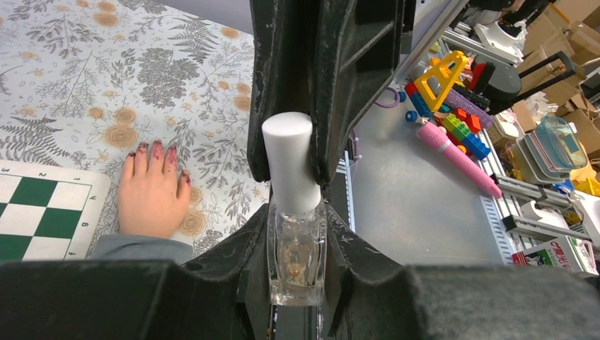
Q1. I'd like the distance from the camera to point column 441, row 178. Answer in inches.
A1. The camera is 26.6 in from point column 441, row 178.

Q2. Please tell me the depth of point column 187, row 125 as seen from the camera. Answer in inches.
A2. Roughly 20.0 in.

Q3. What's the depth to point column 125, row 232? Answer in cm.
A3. Close to 35.3 cm.

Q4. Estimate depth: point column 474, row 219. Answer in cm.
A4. It's roughly 64.2 cm from the lens.

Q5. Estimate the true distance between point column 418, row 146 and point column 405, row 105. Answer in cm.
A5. My estimate is 13.7 cm.

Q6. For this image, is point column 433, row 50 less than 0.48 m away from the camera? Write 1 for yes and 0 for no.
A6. 0

